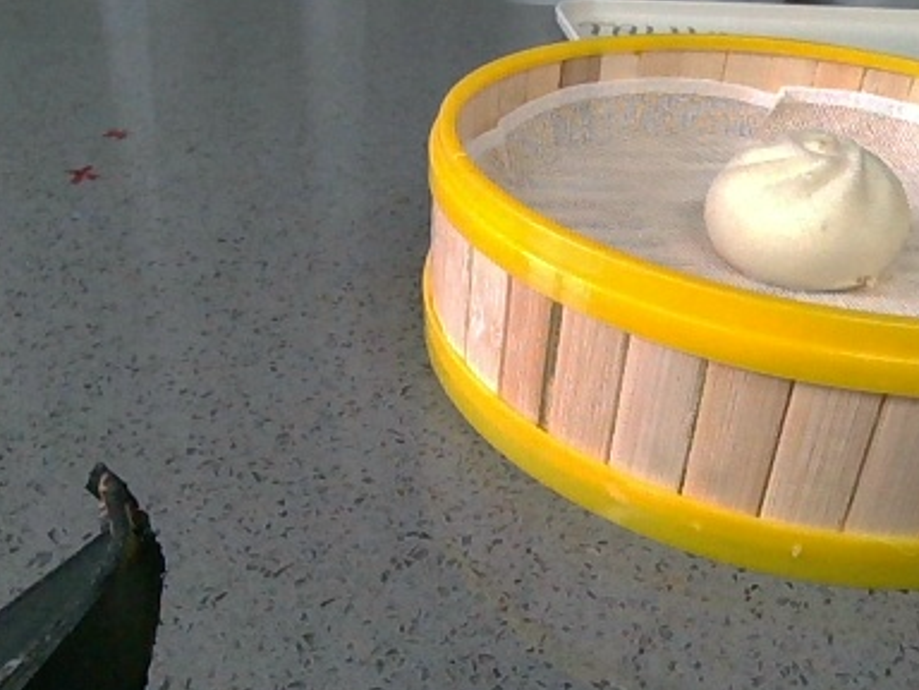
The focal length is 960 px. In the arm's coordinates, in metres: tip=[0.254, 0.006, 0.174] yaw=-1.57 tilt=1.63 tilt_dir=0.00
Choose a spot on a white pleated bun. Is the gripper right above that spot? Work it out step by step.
White pleated bun: pixel (807, 212)
Spot straight below the gripper: below the picture
Error right in the picture ≈ 0.086 m
Error up in the picture ≈ 0.167 m
Picture right, in the arm's axes = (cos(yaw), sin(yaw)) = (cos(-1.57), sin(-1.57)) = (0.001, -1.000)
Picture up, in the arm's axes = (-sin(yaw), cos(yaw)) = (1.000, 0.001)
Move = error right × picture right + error up × picture up = 0.086 × (0.001, -1.000) + 0.167 × (1.000, 0.001) = (0.167, -0.086) m
Target = tip + move = (0.254, 0.006) + (0.167, -0.086) = (0.421, -0.080) m
Distance to move = √(0.167² + (-0.086)²) = 0.188 m
Lined up (within 0.02 m)? 0.188 ≥ 0.02, so no
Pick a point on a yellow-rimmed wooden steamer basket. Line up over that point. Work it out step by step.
Yellow-rimmed wooden steamer basket: pixel (755, 432)
Spot straight below the gripper: below the picture
Error right in the picture ≈ 0.052 m
Error up in the picture ≈ 0.088 m
Picture right, in the arm's axes = (cos(yaw), sin(yaw)) = (cos(-1.57), sin(-1.57)) = (0.001, -1.000)
Picture up, in the arm's axes = (-sin(yaw), cos(yaw)) = (1.000, 0.001)
Move = error right × picture right + error up × picture up = 0.052 × (0.001, -1.000) + 0.088 × (1.000, 0.001) = (0.088, -0.052) m
Target = tip + move = (0.254, 0.006) + (0.088, -0.052) = (0.342, -0.046) m
Distance to move = √(0.088² + (-0.052)²) = 0.102 m
Lined up already (within 0.02 m)? 0.102 ≥ 0.02, so no
